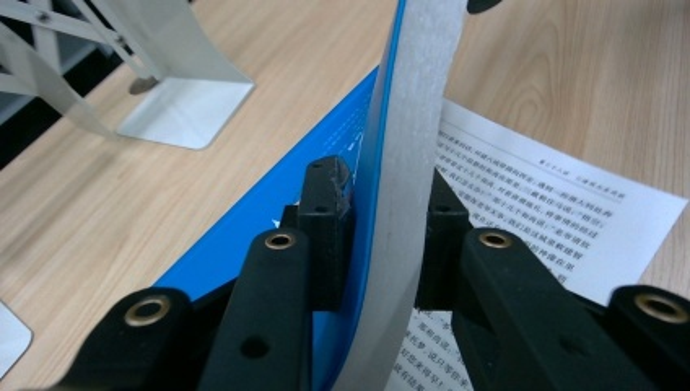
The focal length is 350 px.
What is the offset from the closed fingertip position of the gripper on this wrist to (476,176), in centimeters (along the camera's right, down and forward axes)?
(6.7, -1.3, 9.6)

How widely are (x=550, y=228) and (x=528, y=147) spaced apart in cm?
5.6

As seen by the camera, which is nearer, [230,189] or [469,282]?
[469,282]

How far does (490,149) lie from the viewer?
8.49 inches

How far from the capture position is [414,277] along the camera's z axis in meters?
0.07

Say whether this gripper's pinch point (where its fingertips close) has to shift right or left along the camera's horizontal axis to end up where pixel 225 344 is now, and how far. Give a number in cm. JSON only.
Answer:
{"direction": "left", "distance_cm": 2.7}

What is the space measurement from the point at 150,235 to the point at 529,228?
0.25 m

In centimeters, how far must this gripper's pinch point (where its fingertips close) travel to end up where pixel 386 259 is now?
3.9

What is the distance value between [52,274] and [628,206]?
1.215ft

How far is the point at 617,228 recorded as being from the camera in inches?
6.63

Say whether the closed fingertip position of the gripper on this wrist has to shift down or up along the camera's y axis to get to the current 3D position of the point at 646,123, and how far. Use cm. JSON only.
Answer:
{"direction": "up", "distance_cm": 4.3}

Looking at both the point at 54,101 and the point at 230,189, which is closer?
the point at 230,189

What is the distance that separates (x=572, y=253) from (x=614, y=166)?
2.31 inches

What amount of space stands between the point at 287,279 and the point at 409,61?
5.1cm

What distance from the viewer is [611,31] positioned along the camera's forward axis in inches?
9.72

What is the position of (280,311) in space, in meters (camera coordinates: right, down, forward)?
(-0.010, 0.019, 0.057)

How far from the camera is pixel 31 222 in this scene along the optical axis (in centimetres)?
30.6

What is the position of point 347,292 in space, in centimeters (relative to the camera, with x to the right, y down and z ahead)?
(0.1, 2.2, 8.2)

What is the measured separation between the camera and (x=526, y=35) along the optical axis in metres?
0.27

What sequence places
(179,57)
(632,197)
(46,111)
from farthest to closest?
(46,111) → (179,57) → (632,197)

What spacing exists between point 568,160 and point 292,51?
0.877 feet

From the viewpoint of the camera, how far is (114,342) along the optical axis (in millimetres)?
52

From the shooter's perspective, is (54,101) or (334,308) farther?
(54,101)

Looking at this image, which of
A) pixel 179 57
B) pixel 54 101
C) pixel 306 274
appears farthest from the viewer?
pixel 179 57

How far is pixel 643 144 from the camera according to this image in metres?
0.19

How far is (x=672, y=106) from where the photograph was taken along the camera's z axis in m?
0.20

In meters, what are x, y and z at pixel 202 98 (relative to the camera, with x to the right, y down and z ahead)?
(-0.139, -0.095, 0.344)
